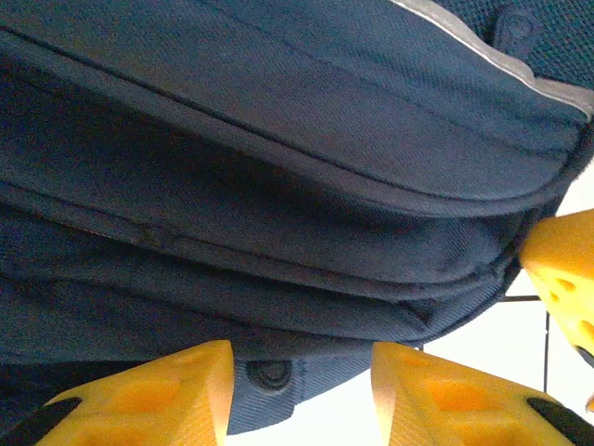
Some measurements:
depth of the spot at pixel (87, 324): 3.9 inches
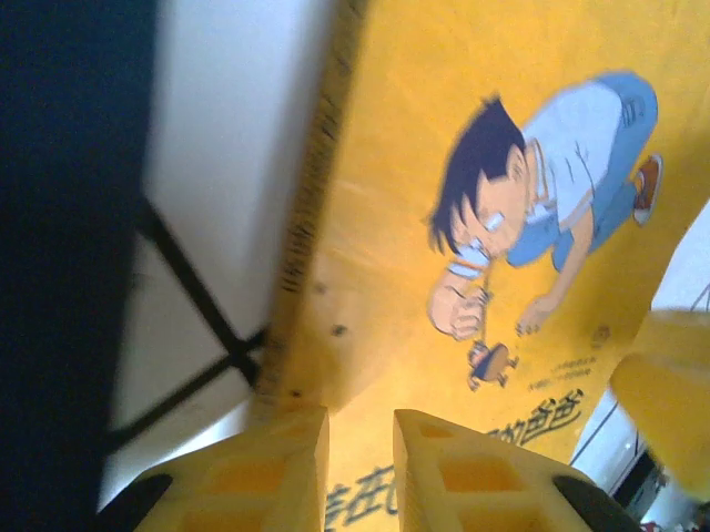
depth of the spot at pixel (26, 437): 2.8 inches
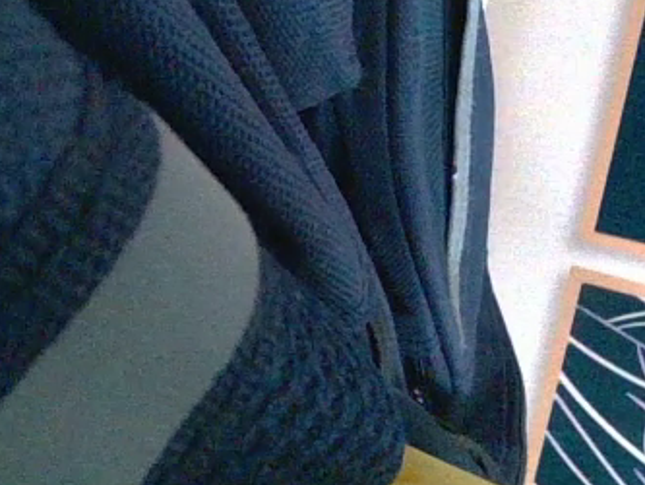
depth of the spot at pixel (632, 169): 23.9 inches
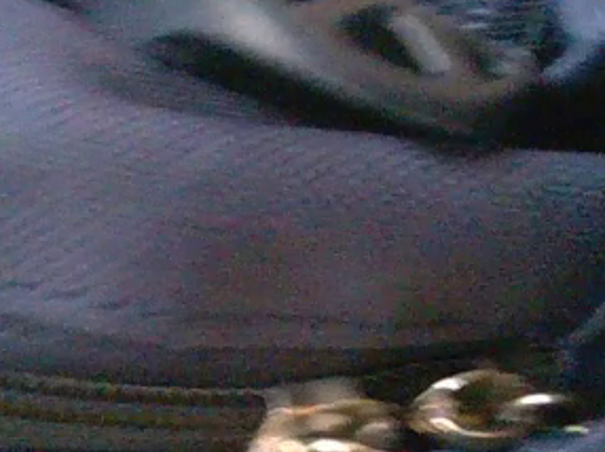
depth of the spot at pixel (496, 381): 3.1 inches
